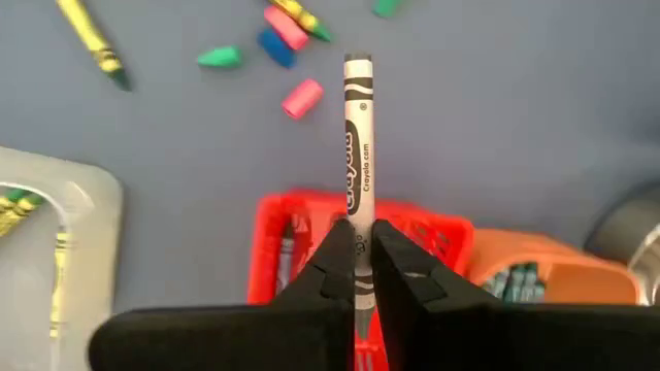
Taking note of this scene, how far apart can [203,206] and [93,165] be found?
0.229 feet

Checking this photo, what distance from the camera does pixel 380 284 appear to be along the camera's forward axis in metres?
0.088

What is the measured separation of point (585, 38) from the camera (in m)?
0.206

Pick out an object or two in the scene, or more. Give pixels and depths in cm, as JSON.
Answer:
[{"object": "pale grey crayon", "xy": [358, 135], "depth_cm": 9.8}]

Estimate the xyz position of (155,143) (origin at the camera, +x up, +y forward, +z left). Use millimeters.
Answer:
(26, 203, 106)

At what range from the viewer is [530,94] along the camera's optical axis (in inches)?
8.41

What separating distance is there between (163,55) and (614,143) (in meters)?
0.296

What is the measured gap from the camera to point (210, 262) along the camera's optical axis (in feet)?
0.750

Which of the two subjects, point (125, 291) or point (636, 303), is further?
point (125, 291)

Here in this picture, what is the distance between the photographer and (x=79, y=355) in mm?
197

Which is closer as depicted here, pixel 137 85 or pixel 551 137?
pixel 137 85

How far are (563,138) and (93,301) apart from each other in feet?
1.032

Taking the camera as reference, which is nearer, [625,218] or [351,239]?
[351,239]

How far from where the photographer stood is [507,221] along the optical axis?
0.782 feet

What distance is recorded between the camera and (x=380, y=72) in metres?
0.202

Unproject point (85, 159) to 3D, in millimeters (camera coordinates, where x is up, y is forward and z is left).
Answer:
(17, 203, 149)

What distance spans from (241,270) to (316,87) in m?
0.133

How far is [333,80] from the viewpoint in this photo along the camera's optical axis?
0.201m
